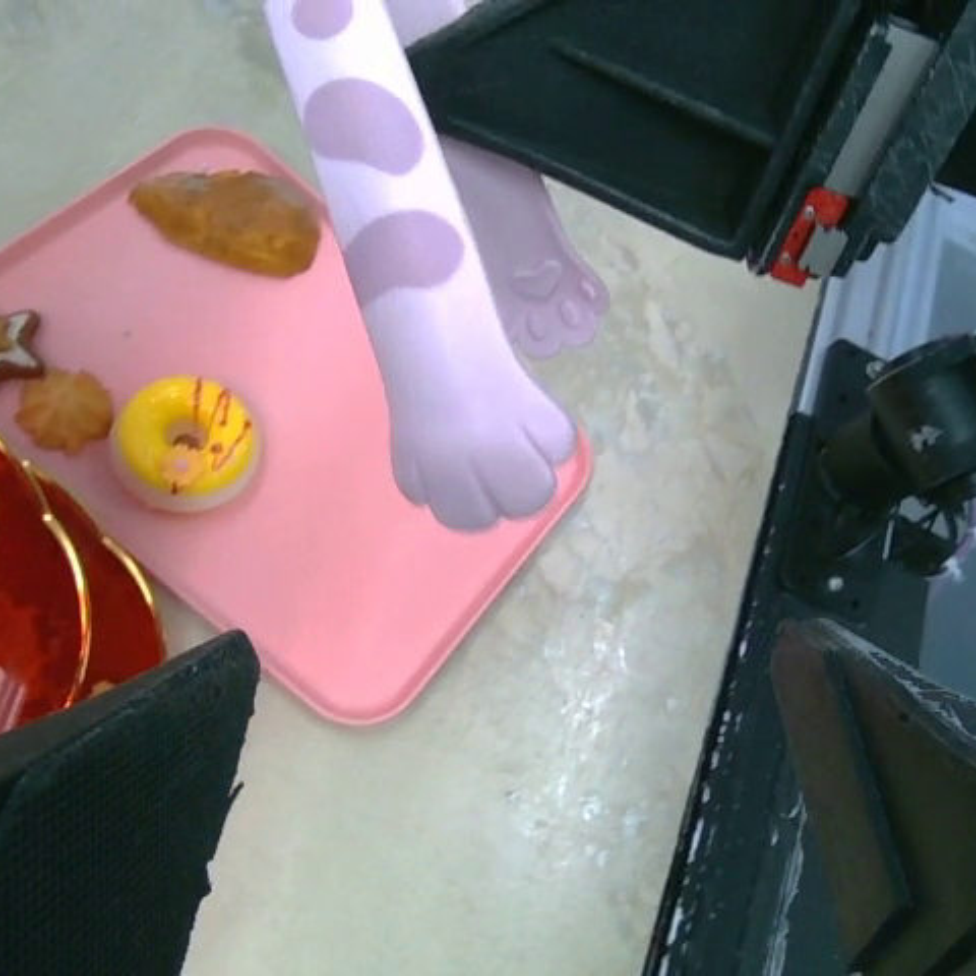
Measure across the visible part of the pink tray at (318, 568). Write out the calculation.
Real size ~ 30.7 cm
Opposite edges: (46, 222), (490, 601)
Apparent size = sqrt((490 - 46)**2 + (601 - 222)**2) = 584 px
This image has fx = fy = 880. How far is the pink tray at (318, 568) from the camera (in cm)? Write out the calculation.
Depth = focal length * real size / apparent size = 880 * 30.7 / 584 = 46.3 cm
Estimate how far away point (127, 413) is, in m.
0.417
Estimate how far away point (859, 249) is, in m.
0.167
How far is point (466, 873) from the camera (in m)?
0.435
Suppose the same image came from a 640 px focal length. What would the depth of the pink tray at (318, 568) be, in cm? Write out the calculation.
Depth = focal length * real size / apparent size = 640 * 30.7 / 584 = 33.6 cm
